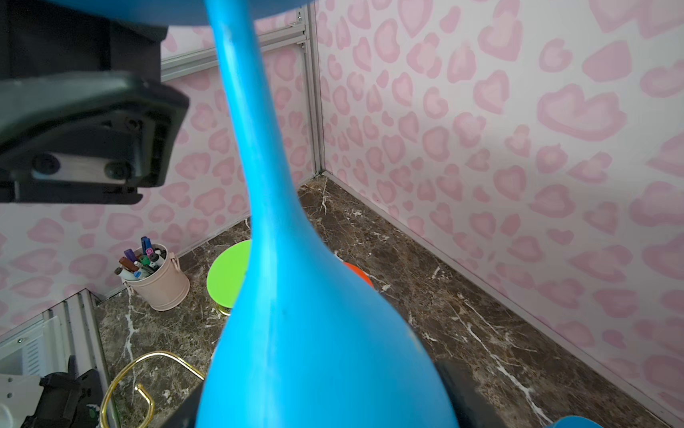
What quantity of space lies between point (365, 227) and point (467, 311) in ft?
1.022

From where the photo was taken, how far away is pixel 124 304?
606 millimetres

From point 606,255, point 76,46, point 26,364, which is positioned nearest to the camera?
point 76,46

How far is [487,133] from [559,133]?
4.15 inches

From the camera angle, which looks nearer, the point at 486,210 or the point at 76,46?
the point at 76,46

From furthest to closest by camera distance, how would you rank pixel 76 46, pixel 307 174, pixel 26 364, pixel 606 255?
1. pixel 307 174
2. pixel 26 364
3. pixel 606 255
4. pixel 76 46

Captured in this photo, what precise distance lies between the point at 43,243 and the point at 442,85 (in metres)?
0.873

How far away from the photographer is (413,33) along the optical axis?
1.729 ft

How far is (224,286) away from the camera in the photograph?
0.792 feet

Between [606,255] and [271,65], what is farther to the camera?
[271,65]

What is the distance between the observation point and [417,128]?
60.9 cm

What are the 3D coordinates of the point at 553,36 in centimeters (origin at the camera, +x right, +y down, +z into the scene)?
(28.8, -22.6, 38.9)

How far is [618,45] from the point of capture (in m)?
0.350

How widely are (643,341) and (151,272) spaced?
0.895 m

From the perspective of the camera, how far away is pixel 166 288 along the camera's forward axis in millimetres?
561

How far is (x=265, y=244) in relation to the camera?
0.061m

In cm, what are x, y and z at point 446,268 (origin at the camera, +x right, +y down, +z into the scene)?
(25.3, 12.5, 66.1)

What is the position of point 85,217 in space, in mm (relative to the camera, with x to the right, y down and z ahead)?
(-571, 7, 570)

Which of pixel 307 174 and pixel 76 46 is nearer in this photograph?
pixel 76 46

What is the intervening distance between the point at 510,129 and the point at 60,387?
81.0cm

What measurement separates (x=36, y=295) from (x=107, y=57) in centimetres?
78.1

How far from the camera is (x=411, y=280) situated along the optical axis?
63.9 centimetres

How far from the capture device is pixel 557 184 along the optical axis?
1.501ft
